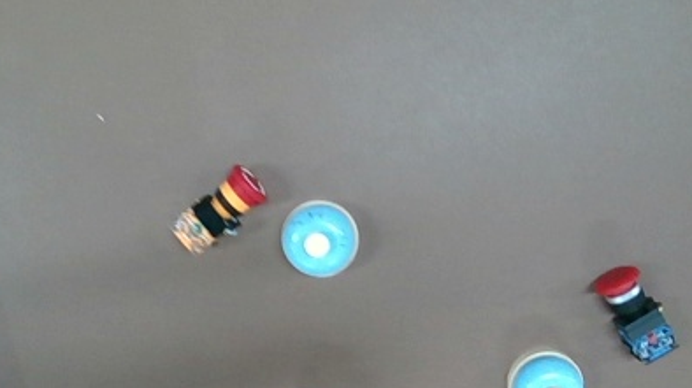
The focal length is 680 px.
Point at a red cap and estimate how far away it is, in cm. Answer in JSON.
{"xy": [246, 185], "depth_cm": 54.3}
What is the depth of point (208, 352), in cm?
60.6
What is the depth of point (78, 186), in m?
0.579
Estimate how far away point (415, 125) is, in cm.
55.7
